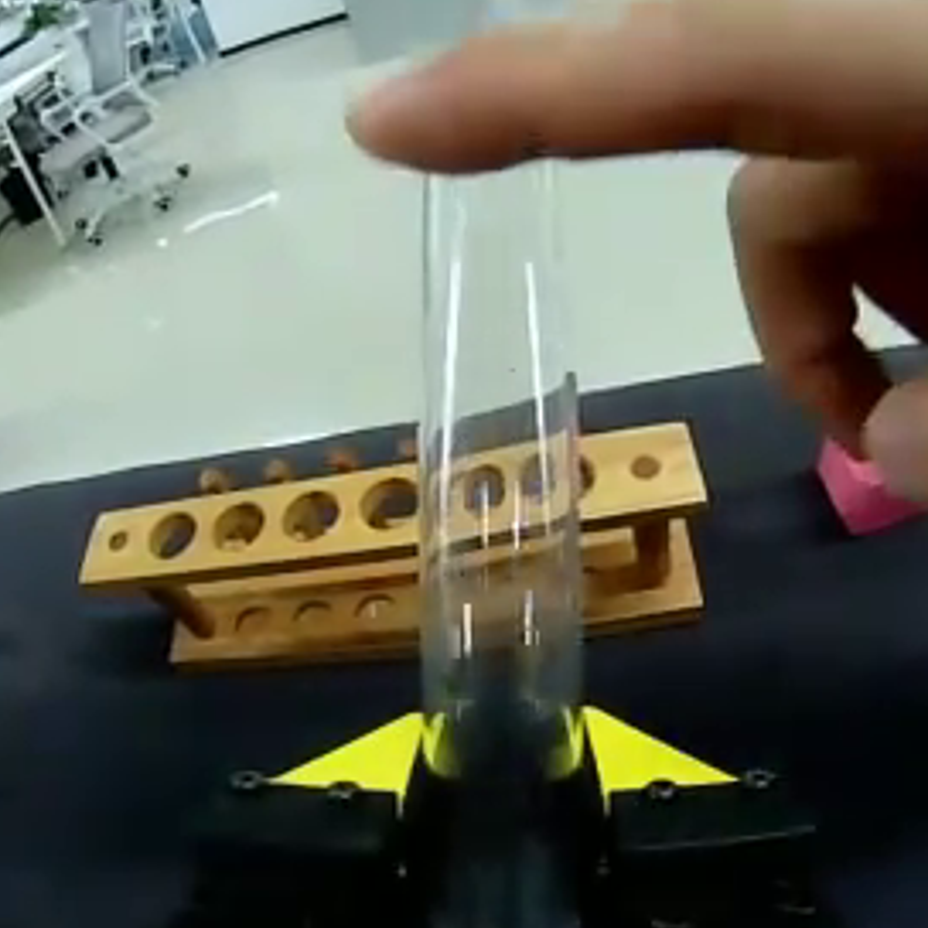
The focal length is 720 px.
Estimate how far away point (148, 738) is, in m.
0.280
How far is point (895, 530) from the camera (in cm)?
29.7
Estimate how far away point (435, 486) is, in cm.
10.2
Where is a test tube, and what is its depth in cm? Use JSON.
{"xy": [496, 438], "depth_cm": 10.1}
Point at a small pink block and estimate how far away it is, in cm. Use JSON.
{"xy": [861, 499], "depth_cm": 28.6}
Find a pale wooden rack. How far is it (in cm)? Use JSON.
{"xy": [291, 568], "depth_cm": 23.9}
